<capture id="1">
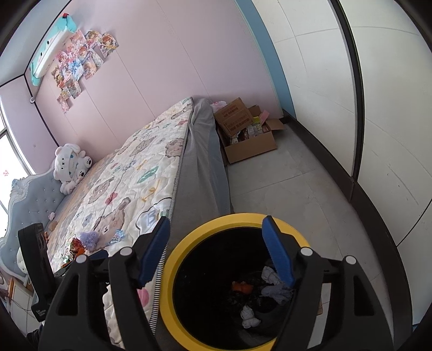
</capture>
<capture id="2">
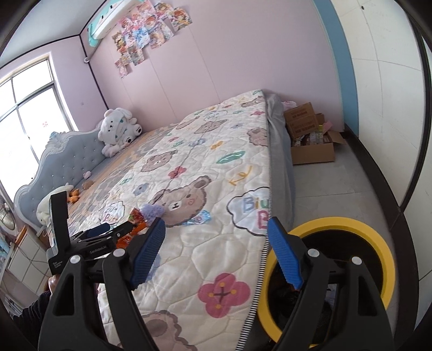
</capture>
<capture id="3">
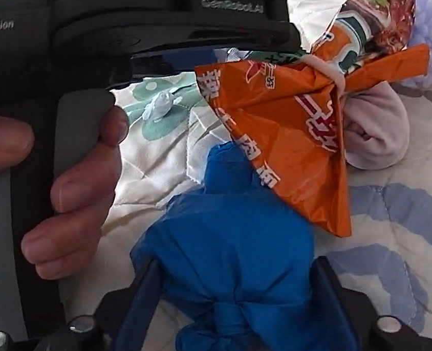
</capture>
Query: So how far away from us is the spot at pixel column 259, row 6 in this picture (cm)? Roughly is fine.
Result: 10 cm
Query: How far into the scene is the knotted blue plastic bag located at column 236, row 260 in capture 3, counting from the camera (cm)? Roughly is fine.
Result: 10 cm
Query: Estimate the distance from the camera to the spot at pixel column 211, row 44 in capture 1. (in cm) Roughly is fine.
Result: 113 cm
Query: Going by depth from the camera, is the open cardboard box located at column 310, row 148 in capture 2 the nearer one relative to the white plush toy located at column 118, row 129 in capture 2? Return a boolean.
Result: true
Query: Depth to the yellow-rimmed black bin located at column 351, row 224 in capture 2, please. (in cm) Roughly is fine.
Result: 25 cm
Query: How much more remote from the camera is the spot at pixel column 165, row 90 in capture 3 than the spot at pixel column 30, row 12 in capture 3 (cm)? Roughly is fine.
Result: 18 cm
